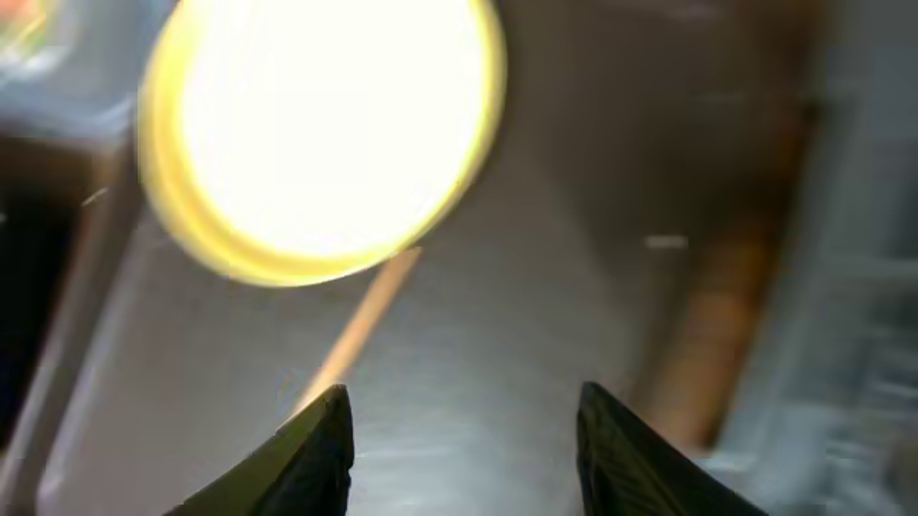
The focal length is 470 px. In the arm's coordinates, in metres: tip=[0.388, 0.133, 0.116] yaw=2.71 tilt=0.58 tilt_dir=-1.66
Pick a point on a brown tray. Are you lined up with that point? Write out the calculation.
Brown tray: at (717, 330)
Spot straight below the gripper: (513, 363)
Gap right in the image: about 0.086 m
Gap up in the image: about 0.016 m
Image right, in the arm's axes = (cos(yaw), sin(yaw)) = (cos(2.71), sin(2.71)) = (-0.908, 0.418)
Image up, in the arm's axes = (-sin(yaw), cos(yaw)) = (-0.418, -0.908)
Move = gap right * image right + gap up * image up = 0.086 * (-0.908, 0.418) + 0.016 * (-0.418, -0.908) = (-0.085, 0.021) m
Target = tip + move = (0.388, 0.133) + (-0.085, 0.021) = (0.303, 0.154) m
Distance to move = sqrt((-0.085)^2 + 0.021^2) = 0.088 m
Lined up (within 0.02 m)? 0.088 >= 0.02, so no
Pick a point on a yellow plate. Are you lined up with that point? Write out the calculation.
Yellow plate: at (323, 136)
Spot straight below the gripper: (513, 363)
Gap right in the image: about -0.096 m
Gap up in the image: about 0.112 m
Image right, in the arm's axes = (cos(yaw), sin(yaw)) = (cos(2.71), sin(2.71)) = (-0.908, 0.418)
Image up, in the arm's axes = (-sin(yaw), cos(yaw)) = (-0.418, -0.908)
Move = gap right * image right + gap up * image up = -0.096 * (-0.908, 0.418) + 0.112 * (-0.418, -0.908) = (0.040, -0.142) m
Target = tip + move = (0.388, 0.133) + (0.040, -0.142) = (0.428, -0.009) m
Distance to move = sqrt(0.040^2 + (-0.142)^2) = 0.148 m
Lined up (within 0.02 m)? 0.148 >= 0.02, so no
